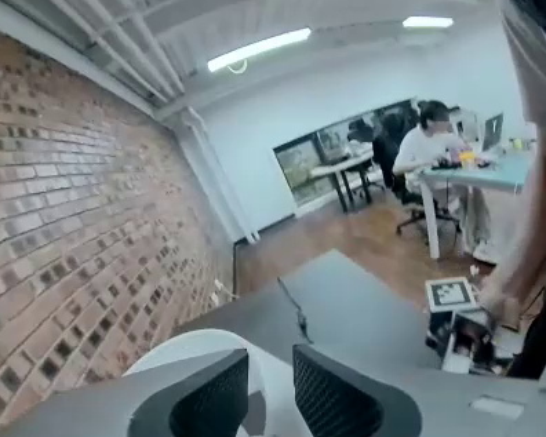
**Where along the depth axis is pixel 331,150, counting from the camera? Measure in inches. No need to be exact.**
146in.

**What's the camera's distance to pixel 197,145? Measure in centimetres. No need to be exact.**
312cm.

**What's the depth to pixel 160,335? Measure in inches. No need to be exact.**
31in.

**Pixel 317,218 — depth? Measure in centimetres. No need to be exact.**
326cm.

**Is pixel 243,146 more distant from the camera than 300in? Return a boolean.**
False

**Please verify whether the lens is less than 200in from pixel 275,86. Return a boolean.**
True

